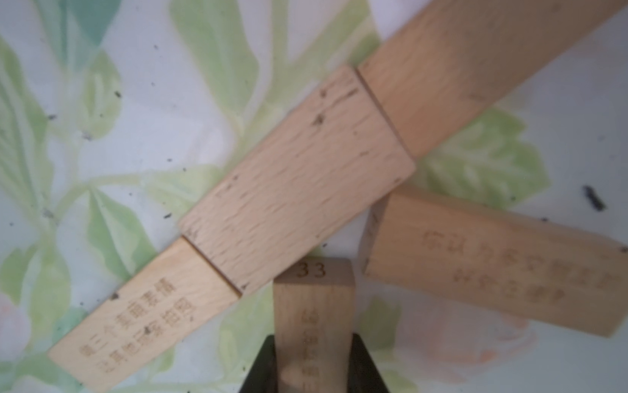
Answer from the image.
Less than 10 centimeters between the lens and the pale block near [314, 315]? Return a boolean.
True
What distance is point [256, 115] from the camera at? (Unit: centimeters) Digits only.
7.6
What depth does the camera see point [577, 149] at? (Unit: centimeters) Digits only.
7.4
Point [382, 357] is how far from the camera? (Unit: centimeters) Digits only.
10.5
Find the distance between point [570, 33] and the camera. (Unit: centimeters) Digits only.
5.9
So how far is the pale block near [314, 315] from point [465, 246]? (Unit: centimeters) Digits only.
4.9
